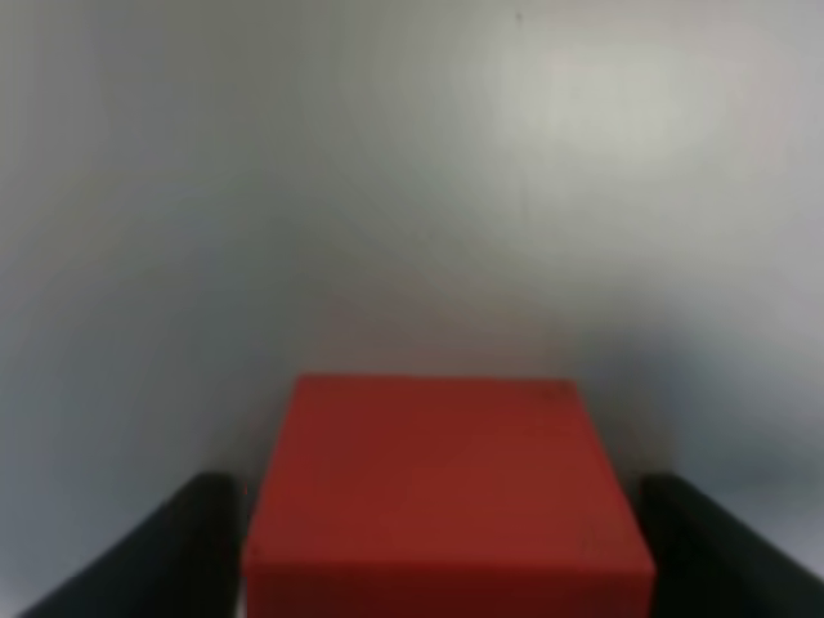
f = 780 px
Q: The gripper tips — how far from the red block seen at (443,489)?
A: 2.9 cm.
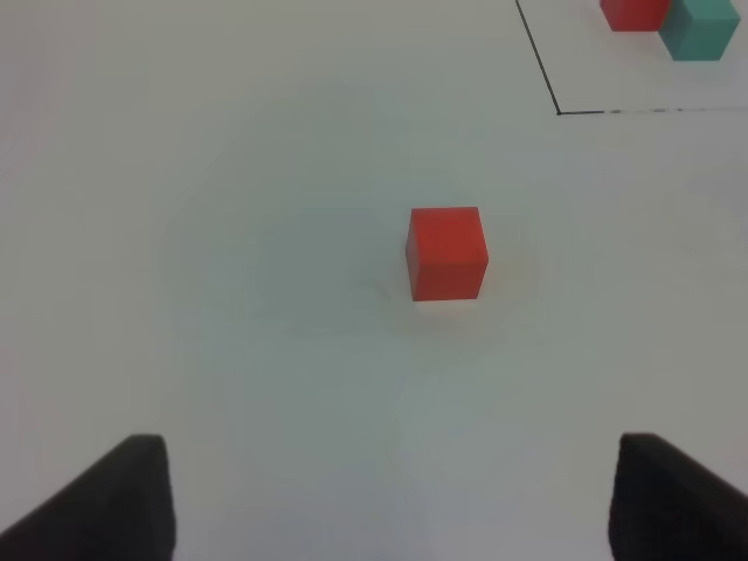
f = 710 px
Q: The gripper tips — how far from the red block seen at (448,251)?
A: 27.1 cm.
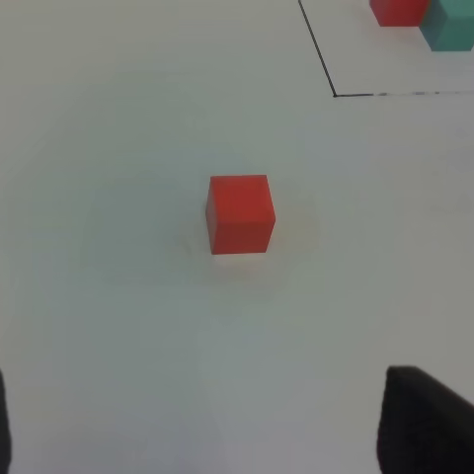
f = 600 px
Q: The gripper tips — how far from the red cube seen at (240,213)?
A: 27.0 cm.
